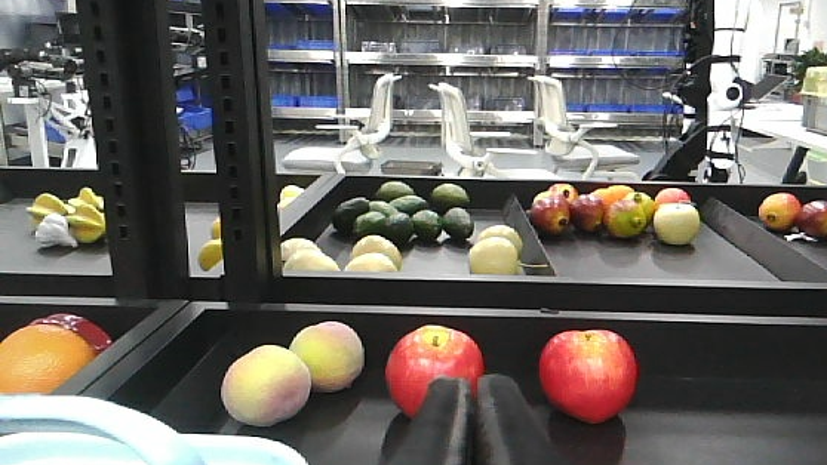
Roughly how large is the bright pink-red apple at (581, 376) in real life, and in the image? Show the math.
Actual size ~ 9.5 cm
Endpoints: (540, 376), (638, 376)
Size in the image = 638 - 540 = 98 px
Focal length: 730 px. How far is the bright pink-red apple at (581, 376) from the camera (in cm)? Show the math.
Distance = focal length * actual size / size in the image = 730 * 9.5 / 98 = 70.8 cm
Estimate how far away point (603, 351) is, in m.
0.713
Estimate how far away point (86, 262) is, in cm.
119.7
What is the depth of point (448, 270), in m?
1.193
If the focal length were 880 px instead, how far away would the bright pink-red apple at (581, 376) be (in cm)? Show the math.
Distance = focal length * actual size / size in the image = 880 * 9.5 / 98 = 85.3 cm
